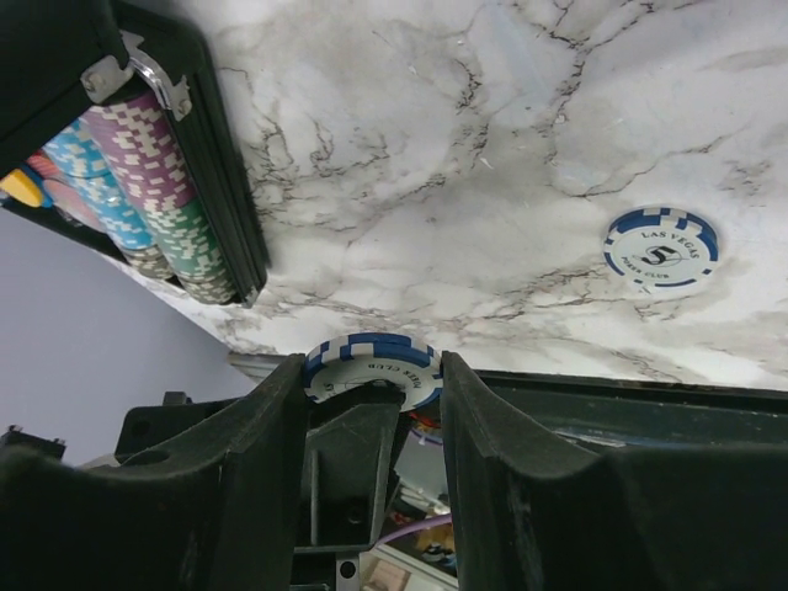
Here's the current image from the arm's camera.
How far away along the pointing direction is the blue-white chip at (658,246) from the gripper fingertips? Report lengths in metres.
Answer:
0.051m
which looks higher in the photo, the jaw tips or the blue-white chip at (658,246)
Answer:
the blue-white chip at (658,246)
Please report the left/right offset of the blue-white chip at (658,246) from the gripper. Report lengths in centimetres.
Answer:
right: 10.6cm
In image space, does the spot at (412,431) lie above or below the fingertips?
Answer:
below
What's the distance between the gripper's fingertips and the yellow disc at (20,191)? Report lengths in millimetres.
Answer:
312mm
